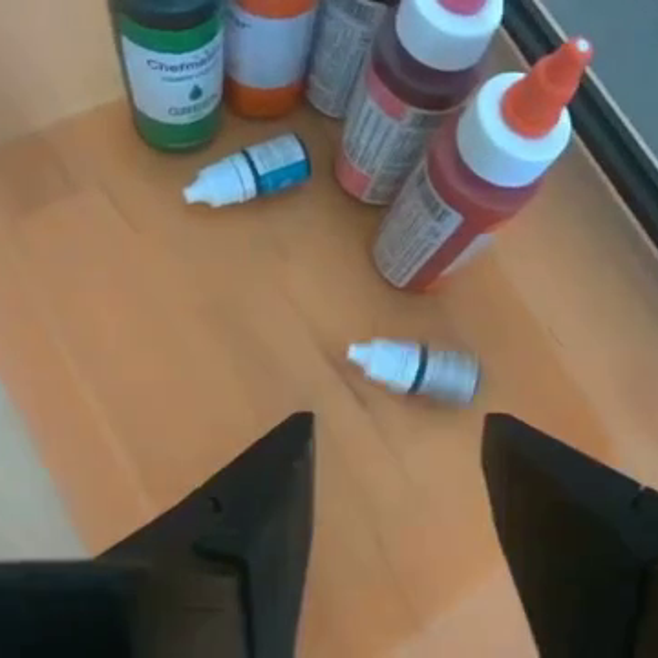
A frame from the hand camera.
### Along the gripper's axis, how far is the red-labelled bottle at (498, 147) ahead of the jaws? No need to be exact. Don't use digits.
Six centimetres.

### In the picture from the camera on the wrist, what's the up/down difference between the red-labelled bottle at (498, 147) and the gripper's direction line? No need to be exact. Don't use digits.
Five centimetres up.

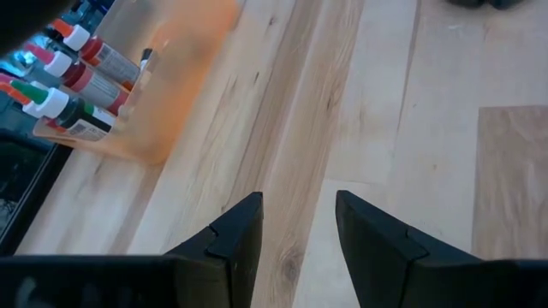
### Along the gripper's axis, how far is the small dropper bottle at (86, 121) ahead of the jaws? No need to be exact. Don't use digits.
Seventeen centimetres.

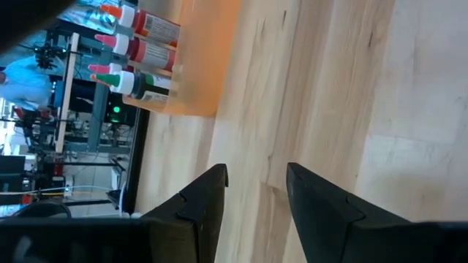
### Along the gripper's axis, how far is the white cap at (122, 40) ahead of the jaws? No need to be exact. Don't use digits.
Twenty-five centimetres.

